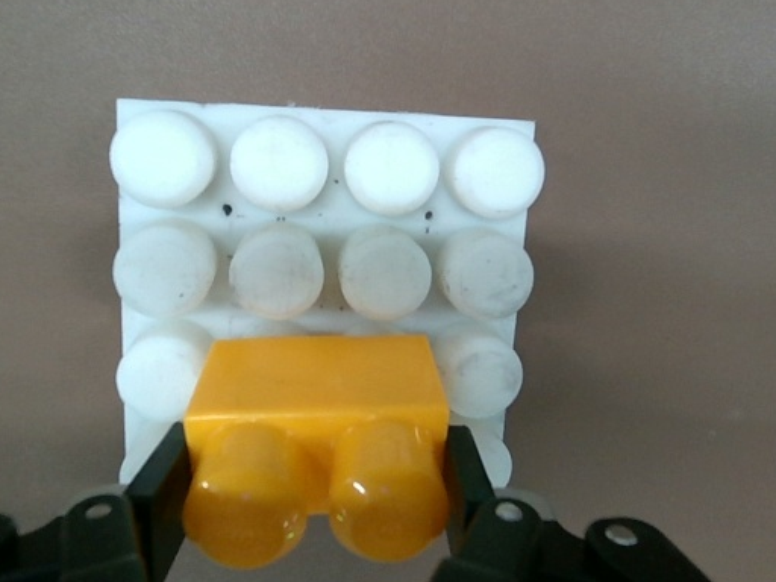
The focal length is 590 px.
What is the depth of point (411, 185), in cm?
17.0
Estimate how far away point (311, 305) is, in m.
0.186
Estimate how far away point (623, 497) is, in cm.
22.4
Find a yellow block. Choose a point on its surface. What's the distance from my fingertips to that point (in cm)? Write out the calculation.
Where the fingertips would meet: at (320, 451), depth ≈ 16.4 cm
Yellow block: at (303, 426), depth ≈ 13.8 cm
Ahead = object depth - fingertip depth = 13.8 - 16.4 = -2.6 cm
Right of the fingertips ≈ -0.2 cm
Down from the fingertips ≈ -1.6 cm
Distance = √(ahead² + right² + down²) = √((-2.6)² + (-0.2)² + (-1.6)²) = 3.1 cm
